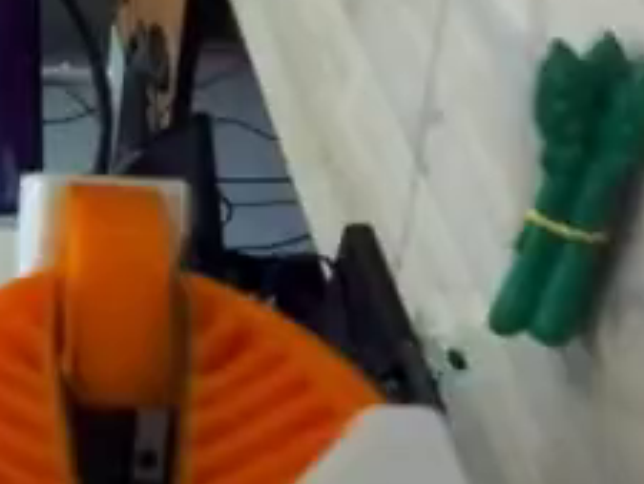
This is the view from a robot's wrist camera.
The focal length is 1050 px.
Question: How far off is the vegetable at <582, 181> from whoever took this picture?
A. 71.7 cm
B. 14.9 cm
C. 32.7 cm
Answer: C

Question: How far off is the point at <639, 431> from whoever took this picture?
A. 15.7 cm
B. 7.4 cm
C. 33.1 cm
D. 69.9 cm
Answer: C

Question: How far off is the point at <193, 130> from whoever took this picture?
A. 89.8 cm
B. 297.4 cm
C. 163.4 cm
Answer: A

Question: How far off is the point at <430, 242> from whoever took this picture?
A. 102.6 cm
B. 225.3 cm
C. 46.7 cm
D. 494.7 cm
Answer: C

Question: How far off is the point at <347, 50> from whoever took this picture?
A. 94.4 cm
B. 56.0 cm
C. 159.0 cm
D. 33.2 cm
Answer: B

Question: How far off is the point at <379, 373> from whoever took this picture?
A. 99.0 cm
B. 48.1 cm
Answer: B

